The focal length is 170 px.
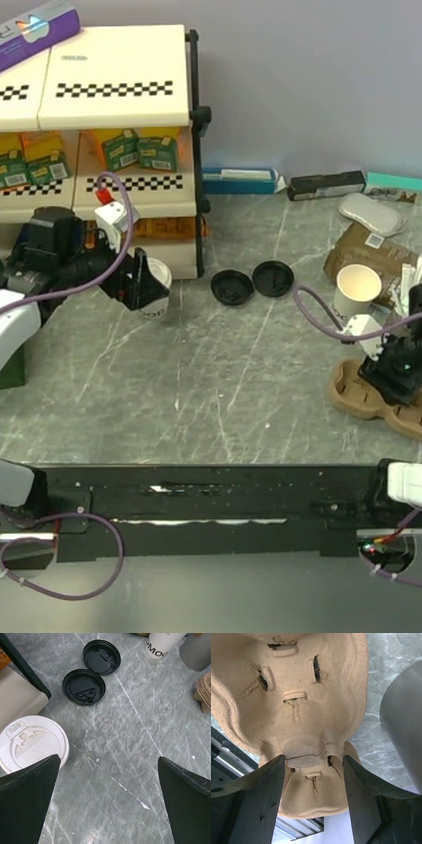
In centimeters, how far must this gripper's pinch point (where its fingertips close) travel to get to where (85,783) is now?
20.9

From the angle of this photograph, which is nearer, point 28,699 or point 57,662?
point 28,699

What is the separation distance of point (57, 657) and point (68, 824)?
1.176 feet

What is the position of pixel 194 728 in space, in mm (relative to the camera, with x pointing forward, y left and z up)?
(444, -235, 27)

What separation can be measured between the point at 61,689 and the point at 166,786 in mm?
330

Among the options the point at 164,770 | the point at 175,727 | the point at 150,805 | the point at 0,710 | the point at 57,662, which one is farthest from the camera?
the point at 175,727

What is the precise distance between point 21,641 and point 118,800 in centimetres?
40.4

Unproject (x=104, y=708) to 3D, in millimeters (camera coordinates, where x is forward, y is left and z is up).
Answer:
(395, 3, 69)

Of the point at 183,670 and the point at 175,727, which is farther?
the point at 183,670

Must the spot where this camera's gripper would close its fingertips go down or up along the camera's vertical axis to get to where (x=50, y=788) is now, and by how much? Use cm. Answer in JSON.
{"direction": "down", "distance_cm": 2.0}

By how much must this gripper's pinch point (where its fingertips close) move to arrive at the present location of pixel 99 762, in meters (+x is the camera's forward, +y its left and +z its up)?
(0.211, 0.013, -0.031)

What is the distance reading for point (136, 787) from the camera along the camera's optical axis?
0.365 meters

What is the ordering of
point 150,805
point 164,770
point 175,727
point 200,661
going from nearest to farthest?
point 164,770
point 150,805
point 175,727
point 200,661

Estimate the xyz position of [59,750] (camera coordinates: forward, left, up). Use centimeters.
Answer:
(23.4, 6.1, -1.6)

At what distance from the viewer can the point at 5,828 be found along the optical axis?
80 millimetres

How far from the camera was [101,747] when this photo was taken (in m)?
0.369

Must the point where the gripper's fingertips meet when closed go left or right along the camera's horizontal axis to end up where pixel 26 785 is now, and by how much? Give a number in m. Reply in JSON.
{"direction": "left", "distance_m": 0.046}

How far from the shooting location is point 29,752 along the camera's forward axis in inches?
8.85

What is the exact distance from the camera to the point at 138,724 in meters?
0.406

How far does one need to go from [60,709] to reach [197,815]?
0.338 m

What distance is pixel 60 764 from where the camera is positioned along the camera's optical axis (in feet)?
0.765

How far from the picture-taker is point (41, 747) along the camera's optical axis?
0.755 feet

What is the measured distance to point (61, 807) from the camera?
0.321 m

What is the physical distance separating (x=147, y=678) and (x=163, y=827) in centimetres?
35.8

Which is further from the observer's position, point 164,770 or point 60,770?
point 60,770

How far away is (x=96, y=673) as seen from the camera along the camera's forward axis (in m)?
0.396

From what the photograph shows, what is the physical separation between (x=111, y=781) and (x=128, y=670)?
28.1 centimetres
